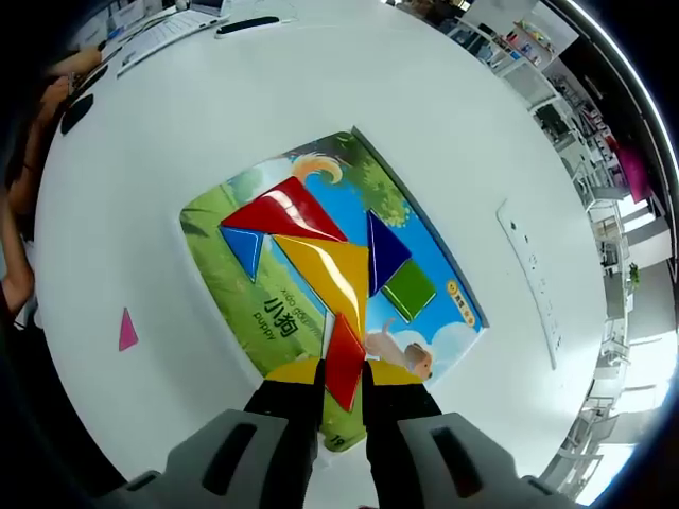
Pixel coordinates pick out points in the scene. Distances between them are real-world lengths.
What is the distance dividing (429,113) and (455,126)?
0.045 m

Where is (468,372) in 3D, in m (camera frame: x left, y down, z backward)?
(-0.121, 0.112, -0.169)

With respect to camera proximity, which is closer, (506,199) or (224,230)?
(224,230)

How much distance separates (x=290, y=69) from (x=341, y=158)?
0.577ft

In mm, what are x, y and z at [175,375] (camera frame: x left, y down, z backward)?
(124, 90, -115)

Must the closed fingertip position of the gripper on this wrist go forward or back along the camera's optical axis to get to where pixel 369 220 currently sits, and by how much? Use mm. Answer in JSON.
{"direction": "forward", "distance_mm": 23}

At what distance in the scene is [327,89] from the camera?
20.3cm

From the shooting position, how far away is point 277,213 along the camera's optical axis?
0.453 feet

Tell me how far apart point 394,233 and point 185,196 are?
0.166m

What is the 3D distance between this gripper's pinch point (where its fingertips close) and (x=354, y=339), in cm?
0.6

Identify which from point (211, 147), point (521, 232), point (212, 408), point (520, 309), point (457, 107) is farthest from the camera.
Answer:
point (457, 107)

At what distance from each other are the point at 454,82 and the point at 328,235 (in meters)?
0.427

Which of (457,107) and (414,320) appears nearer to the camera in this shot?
(414,320)

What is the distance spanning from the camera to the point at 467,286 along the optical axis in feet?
0.509

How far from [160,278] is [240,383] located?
0.320 ft

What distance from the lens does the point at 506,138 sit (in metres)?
0.290

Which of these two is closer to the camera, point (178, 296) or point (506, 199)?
point (178, 296)

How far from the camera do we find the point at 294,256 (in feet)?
0.439

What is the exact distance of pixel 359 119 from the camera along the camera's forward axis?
201mm

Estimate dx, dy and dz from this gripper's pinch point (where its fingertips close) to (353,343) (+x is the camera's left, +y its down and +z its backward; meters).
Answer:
(0.004, -0.002, -0.001)

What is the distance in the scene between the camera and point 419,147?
21.2 cm

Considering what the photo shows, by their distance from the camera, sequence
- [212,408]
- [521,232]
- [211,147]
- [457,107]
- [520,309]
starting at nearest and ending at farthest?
[212,408]
[211,147]
[520,309]
[521,232]
[457,107]

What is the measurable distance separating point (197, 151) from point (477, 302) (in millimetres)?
272

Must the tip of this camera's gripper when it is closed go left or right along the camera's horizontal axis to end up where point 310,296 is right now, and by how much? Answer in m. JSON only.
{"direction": "left", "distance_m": 0.030}

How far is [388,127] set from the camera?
208 millimetres

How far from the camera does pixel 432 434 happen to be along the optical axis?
0.157 feet

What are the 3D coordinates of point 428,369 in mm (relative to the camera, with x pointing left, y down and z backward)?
(-60, 80, -135)
